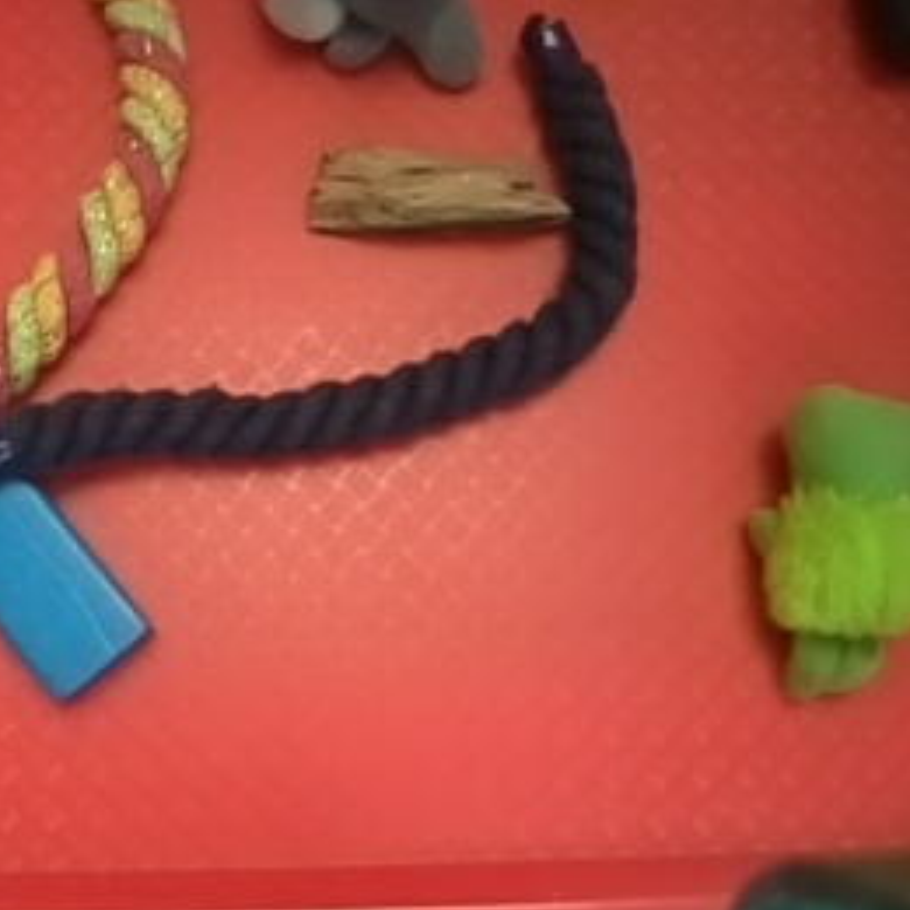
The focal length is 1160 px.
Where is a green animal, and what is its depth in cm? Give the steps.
Position in the image: (852, 540)
Edges: (847, 390), (847, 691)
Size in pixels = 691 - 390 = 301 px
Real size ≈ 7.0 cm
Distance from the camera = focal length · real size / size in pixels = 1160 · 7.0 / 301 = 27.0 cm
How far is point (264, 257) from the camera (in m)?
0.288
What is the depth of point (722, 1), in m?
0.296
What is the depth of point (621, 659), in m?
0.283
